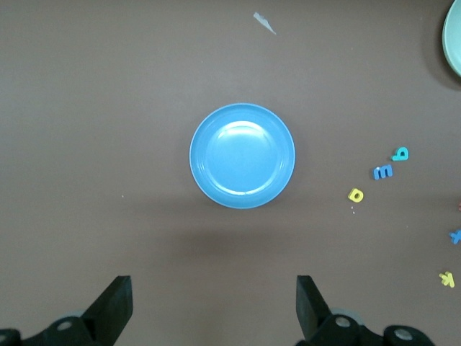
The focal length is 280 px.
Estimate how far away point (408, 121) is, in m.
0.54
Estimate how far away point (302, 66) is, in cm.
52.6
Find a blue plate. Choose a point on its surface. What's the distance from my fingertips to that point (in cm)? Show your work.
Where the fingertips would meet: pixel (215, 281), depth ≈ 16.4 cm
Blue plate: pixel (242, 147), depth ≈ 53.8 cm
Ahead = object depth - fingertip depth = 53.8 - 16.4 = 37.4 cm
Right of the fingertips ≈ 2.9 cm
Down from the fingertips ≈ -11.8 cm
Straight-line distance = √(ahead² + right² + down²) = √(37.4² + 2.9² + (-11.8)²) = 39.3 cm
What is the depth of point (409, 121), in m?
0.54
